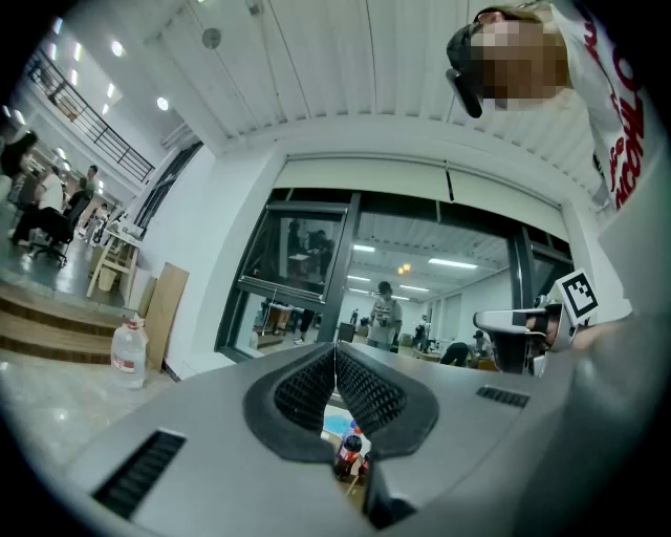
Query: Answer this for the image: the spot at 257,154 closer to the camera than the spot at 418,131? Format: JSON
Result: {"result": false}
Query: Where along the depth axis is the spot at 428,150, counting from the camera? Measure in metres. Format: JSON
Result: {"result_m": 1.26}
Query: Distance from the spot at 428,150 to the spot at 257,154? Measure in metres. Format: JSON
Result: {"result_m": 1.88}
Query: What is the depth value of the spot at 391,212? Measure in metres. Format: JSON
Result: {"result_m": 1.57}
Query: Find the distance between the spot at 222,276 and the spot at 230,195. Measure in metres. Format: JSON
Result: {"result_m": 0.82}
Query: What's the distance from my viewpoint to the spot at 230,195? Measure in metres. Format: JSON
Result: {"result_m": 1.36}
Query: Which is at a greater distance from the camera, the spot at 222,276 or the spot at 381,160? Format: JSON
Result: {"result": "spot at 381,160"}
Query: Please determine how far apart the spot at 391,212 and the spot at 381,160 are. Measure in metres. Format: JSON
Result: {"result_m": 0.55}
